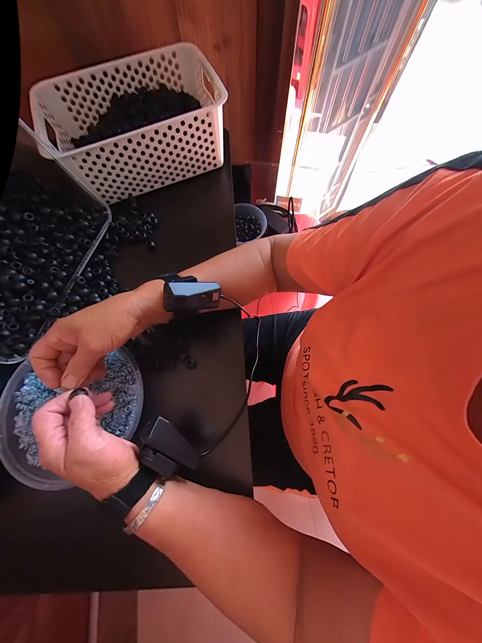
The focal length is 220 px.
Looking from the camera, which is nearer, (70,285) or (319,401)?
(319,401)

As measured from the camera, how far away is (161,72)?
0.423 m

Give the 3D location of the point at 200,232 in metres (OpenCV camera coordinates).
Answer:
(-0.102, -0.221, 0.548)

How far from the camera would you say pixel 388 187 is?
1775 mm

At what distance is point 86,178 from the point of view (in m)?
0.370

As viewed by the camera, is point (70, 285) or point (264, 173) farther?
point (264, 173)

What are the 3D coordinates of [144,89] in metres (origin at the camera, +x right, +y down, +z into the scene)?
(-0.191, -0.459, 0.435)

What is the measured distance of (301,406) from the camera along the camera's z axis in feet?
0.980

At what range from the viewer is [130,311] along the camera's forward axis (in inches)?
9.77

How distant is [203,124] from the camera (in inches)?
14.48

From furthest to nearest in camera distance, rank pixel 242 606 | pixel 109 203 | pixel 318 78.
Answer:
pixel 318 78 > pixel 109 203 > pixel 242 606

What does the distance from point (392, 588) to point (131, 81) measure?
772mm

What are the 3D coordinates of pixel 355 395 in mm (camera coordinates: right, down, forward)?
(114, 73, 218)

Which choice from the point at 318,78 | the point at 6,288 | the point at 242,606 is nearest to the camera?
the point at 242,606

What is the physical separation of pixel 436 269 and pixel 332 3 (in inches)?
23.03

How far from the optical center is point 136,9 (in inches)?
15.19

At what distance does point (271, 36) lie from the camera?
0.463 metres

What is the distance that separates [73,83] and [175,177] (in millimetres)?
226

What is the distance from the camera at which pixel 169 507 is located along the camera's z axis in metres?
0.214

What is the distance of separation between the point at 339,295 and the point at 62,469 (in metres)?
0.314

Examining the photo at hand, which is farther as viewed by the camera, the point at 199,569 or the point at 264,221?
the point at 264,221

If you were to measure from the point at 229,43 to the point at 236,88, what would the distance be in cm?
6.8

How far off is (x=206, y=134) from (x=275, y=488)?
0.691m
